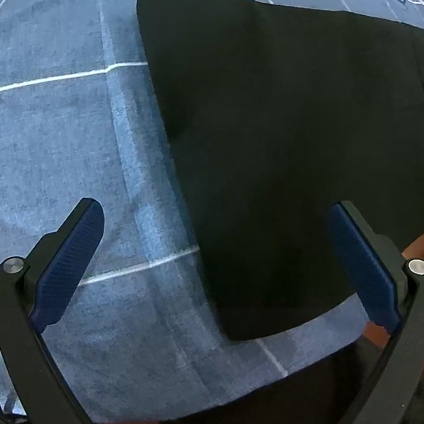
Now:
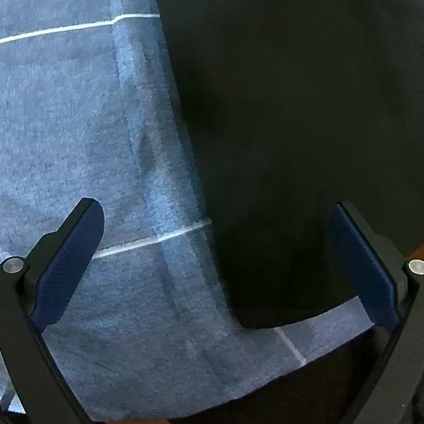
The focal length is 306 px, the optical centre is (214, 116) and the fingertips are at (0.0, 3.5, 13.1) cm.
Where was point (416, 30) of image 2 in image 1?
[388, 54]
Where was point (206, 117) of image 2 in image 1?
[191, 157]
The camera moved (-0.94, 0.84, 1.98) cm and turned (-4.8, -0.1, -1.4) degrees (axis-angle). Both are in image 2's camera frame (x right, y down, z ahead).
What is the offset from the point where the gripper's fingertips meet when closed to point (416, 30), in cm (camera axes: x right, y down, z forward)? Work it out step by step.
Same point in image 1: (388, 54)
Lens distortion: too large to triangulate
Depth by eye ≈ 25.2 cm
Right of the camera ≈ 20.5 cm
Down from the camera ≈ -8.8 cm
Offset = (right, down, depth) - fingertips = (20.5, -8.8, 25.2) - (0.0, 3.5, 13.1) = (20.5, -12.3, 12.1) cm
Between the fingers? no
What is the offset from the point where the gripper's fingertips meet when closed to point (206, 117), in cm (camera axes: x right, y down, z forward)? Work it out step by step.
Same point in image 1: (191, 157)
Lens distortion: small
Corrected for the turn = (191, 157) rotated by (4.8, 0.1, 1.4) degrees = (191, 131)
Parallax in x = 191 - 206 = -15 px
Pixels from centre = 191 - 214 = -23 px
Depth = (focal length · move right - pixels from centre · move ahead) / parallax = (306 · (-0.94) - (-23) · 1.98) / (-15) = (-287.64 - (-45.54)) / (-15) = -242.1 / (-15) = 16.1 cm
Right of the camera = (x - centre x) · depth / focal length = (206 - 214) · 16.1 / 306 = -0.4 cm
Down from the camera = (y - centre y) · depth / focal length = (117 - 116) · 16.1 / 306 = 0.1 cm
Offset = (right, down, depth) - fingertips = (-0.4, 0.1, 16.1) - (0.0, 3.5, 13.1) = (-0.4, -3.4, 3.0) cm
Between the fingers? no
